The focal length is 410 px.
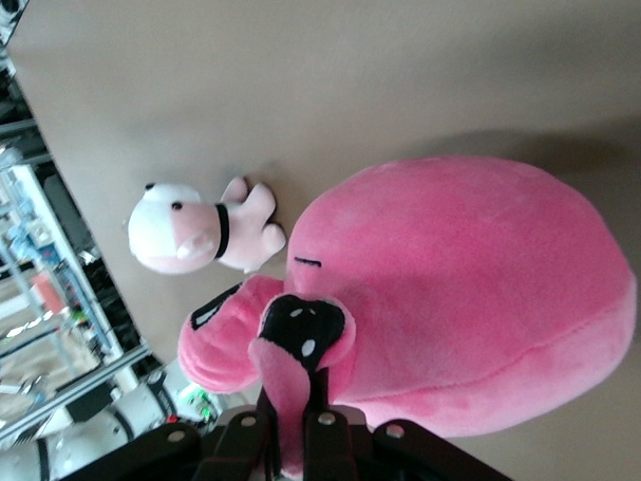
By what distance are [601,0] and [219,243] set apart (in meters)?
0.419

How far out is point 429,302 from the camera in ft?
0.564

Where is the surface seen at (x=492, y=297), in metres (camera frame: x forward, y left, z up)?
(0.173, -0.074, -0.024)

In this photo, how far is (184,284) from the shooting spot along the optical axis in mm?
988

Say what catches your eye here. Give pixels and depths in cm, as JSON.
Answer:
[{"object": "toy", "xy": [470, 289], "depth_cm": 17.5}]

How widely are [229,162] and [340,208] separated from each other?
16.02 inches

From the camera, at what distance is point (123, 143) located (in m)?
0.883

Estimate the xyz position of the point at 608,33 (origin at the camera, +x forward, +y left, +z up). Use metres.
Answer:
(0.224, -0.161, 0.116)

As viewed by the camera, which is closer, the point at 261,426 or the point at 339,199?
the point at 261,426

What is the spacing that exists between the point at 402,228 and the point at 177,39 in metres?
0.501

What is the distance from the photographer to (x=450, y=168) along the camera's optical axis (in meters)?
0.232

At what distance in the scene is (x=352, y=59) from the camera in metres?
0.356

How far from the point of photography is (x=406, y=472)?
0.101 meters

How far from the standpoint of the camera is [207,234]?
48.0 centimetres

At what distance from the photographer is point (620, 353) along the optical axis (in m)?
0.186

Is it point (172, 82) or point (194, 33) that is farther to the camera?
point (172, 82)

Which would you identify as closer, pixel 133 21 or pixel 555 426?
pixel 555 426

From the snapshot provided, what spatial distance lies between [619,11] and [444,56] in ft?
0.352
